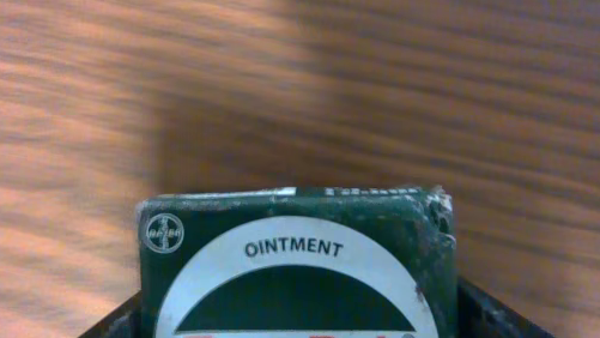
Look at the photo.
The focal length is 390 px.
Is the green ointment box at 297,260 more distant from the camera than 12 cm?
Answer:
nope
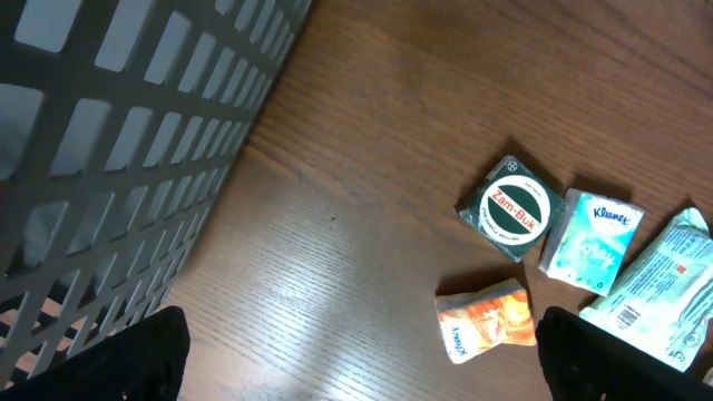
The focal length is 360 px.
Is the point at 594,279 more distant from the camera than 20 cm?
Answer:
yep
